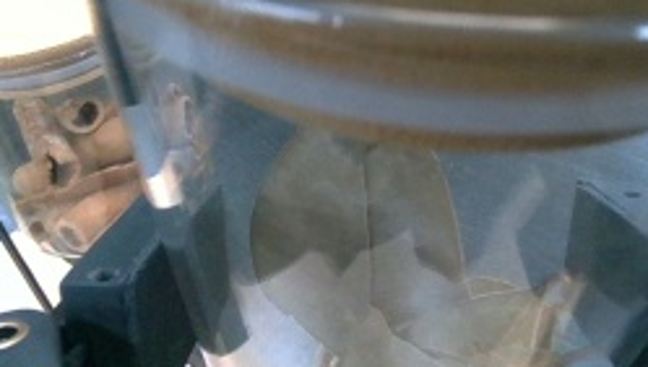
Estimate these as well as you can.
Looking at the spot at column 9, row 191 and the spot at column 22, row 329, what sits nearer the lens is the spot at column 22, row 329.
The camera is separated from the spot at column 24, row 162 by 17.8 cm.
The depth gap between the spot at column 152, row 261 and the farther spot at column 61, row 66 is 7.7 cm.
The image puts the spot at column 141, row 331 at a depth of 7.5 cm.
The range from the camera to the spot at column 71, row 201 is 19.2 cm.
In the real scene, the spot at column 152, row 261 and the spot at column 9, row 191 are separated by 13.2 cm, point to point.
